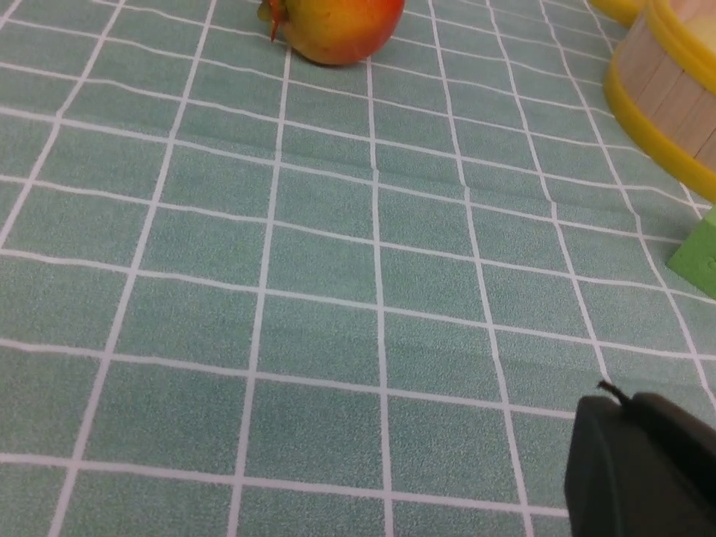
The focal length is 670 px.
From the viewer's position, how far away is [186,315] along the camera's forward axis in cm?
24.4

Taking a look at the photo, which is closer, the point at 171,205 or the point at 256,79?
the point at 171,205

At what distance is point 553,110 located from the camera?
445 millimetres

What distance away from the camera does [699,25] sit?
46.2cm

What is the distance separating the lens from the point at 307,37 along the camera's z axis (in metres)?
0.357

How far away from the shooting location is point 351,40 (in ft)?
1.173

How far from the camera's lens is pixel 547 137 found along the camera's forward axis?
0.417 meters

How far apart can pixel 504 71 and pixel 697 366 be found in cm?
24.8

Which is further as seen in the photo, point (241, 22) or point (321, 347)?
point (241, 22)

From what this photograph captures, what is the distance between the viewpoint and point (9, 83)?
0.308 metres

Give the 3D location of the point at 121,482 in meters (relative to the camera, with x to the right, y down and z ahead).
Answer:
(-0.069, 0.062, 0.196)

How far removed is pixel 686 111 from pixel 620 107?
0.059 metres

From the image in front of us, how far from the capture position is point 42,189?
0.267 meters

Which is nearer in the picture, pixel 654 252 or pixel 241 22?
pixel 654 252

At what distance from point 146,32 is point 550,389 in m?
0.282

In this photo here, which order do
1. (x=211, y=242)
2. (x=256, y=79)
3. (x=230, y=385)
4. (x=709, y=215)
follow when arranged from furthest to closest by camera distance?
(x=256, y=79), (x=709, y=215), (x=211, y=242), (x=230, y=385)

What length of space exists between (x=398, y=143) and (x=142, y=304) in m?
0.178

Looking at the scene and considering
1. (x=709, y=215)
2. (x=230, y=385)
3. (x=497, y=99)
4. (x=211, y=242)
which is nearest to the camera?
(x=230, y=385)

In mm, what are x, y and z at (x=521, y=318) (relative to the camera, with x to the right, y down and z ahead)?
(72, 22, 295)

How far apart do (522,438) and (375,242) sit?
0.348ft

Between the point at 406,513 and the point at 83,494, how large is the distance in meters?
0.097

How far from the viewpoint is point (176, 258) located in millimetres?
262

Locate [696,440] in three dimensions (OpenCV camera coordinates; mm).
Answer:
(49, 25, 97)
